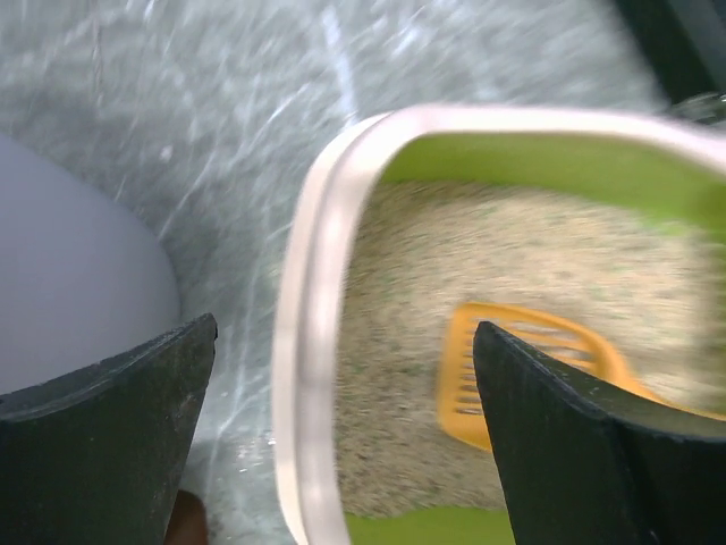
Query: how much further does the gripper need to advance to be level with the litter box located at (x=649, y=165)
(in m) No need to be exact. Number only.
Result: 0.14
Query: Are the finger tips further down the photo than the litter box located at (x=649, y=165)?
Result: yes
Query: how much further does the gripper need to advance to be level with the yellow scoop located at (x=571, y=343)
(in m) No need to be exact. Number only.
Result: 0.08
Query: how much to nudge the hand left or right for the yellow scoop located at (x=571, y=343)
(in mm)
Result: right 148
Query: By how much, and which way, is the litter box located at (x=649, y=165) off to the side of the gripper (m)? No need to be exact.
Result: right 0.17
